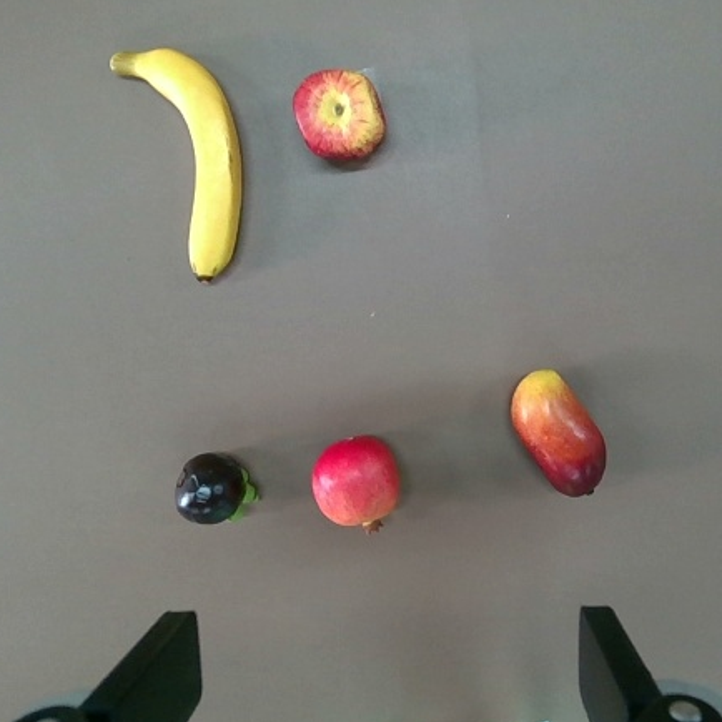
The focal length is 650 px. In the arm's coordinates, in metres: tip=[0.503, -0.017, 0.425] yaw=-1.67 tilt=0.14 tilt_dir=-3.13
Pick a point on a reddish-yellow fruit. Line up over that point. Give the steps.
Reddish-yellow fruit: pixel (556, 430)
Where the gripper would land: (415, 342)
Error right in the picture ≈ 0.121 m
Error up in the picture ≈ -0.072 m
Picture right, in the arm's axes = (cos(yaw), sin(yaw)) = (cos(-1.67), sin(-1.67)) = (-0.099, -0.995)
Picture up, in the arm's axes = (-sin(yaw), cos(yaw)) = (0.995, -0.099)
Move = error right × picture right + error up × picture up = 0.121 × (-0.099, -0.995) + (-0.072) × (0.995, -0.099) = (-0.084, -0.113) m
Target = tip + move = (0.503, -0.017) + (-0.084, -0.113) = (0.419, -0.130) m
Distance to move = √((-0.084)² + (-0.113)²) = 0.141 m
Lined up to begin with (within 0.02 m)? 0.141 ≥ 0.02, so no
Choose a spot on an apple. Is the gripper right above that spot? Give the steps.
Apple: pixel (338, 113)
Where the gripper would land: (415, 342)
Error right in the picture ≈ -0.052 m
Error up in the picture ≈ 0.187 m
Picture right, in the arm's axes = (cos(yaw), sin(yaw)) = (cos(-1.67), sin(-1.67)) = (-0.099, -0.995)
Picture up, in the arm's axes = (-sin(yaw), cos(yaw)) = (0.995, -0.099)
Move = error right × picture right + error up × picture up = -0.052 × (-0.099, -0.995) + 0.187 × (0.995, -0.099) = (0.191, 0.033) m
Target = tip + move = (0.503, -0.017) + (0.191, 0.033) = (0.694, 0.016) m
Distance to move = √(0.191² + 0.033²) = 0.194 m
Lined up (within 0.02 m)? 0.194 ≥ 0.02, so no
